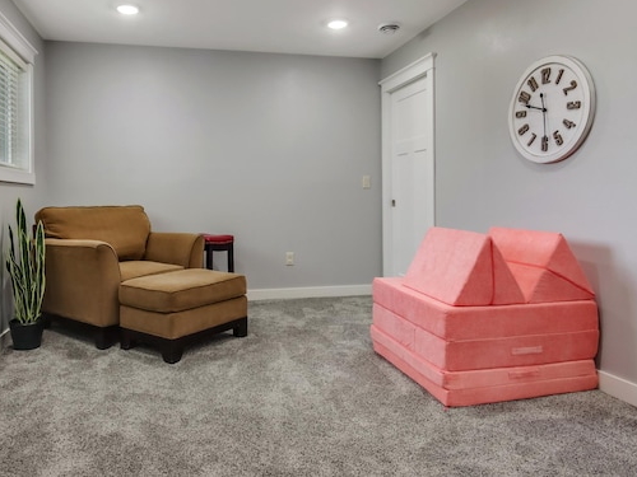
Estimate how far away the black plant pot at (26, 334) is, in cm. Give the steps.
Endpoints: (9, 328), (44, 328)
Real size ≈ 20.3 cm
Size in the image = 44 - 9 = 35 px
Focal length ≈ 460 px
Distance = focal length * real size / size in the image = 460 * 20.3 / 35 = 266.8 cm
